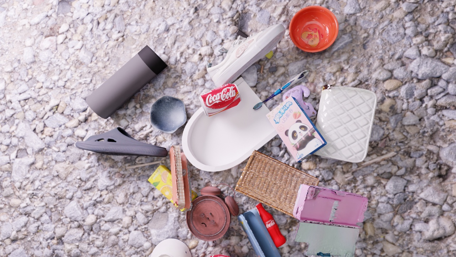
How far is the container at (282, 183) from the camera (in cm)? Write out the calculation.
Edge pixels: (250, 155), (316, 185)
True size across the line of sight ≈ 18.7 cm
Size in pixels = sqrt((316 - 250)^2 + (185 - 155)^2) = 72 px
Focal length ≈ 330 px
Depth = focal length * true size / size in pixels = 330 * 18.7 / 72 = 85.7 cm
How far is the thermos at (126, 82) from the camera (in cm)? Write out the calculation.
Edge pixels: (93, 110), (158, 55)
True size across the line of sight ≈ 24.8 cm
Size in pixels = sqrt((158 - 93)^2 + (110 - 55)^2) = 85 px
Depth = focal length * true size / size in pixels = 330 * 24.8 / 85 = 96.3 cm
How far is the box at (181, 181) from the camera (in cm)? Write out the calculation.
Edge pixels: (178, 145), (182, 209)
True size across the line of sight ≈ 17.2 cm
Size in pixels = sqrt((182 - 178)^2 + (209 - 145)^2) = 64 px
Depth = focal length * true size / size in pixels = 330 * 17.2 / 64 = 88.7 cm
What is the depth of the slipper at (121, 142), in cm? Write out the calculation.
Edge pixels: (75, 145), (166, 148)
True size across the line of sight ≈ 25.7 cm
Size in pixels = sqrt((166 - 75)^2 + (148 - 145)^2) = 91 px
Depth = focal length * true size / size in pixels = 330 * 25.7 / 91 = 93.2 cm
